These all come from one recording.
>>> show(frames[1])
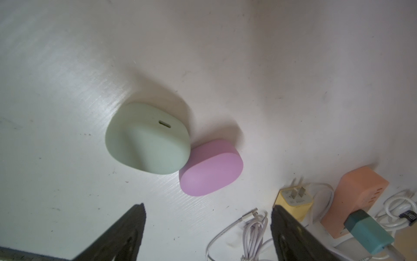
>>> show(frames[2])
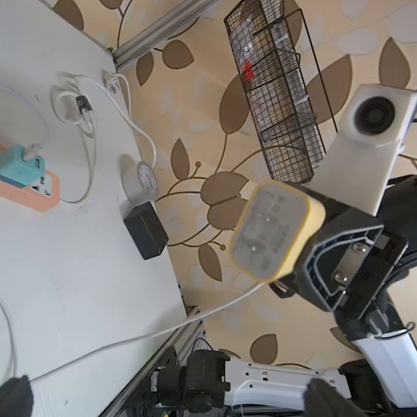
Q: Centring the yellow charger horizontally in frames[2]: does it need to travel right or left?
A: Left.
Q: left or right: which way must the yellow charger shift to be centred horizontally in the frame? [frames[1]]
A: Left.
